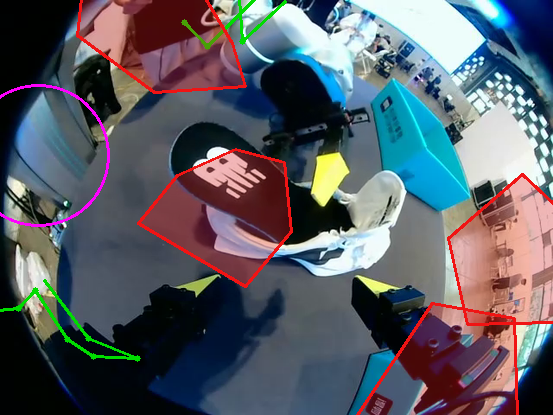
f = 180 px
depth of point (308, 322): 24 cm
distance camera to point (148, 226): 21 cm
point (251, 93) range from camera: 36 cm
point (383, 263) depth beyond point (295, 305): 7 cm
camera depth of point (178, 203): 24 cm
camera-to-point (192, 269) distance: 22 cm
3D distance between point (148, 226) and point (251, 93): 36 cm
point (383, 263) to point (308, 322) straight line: 19 cm
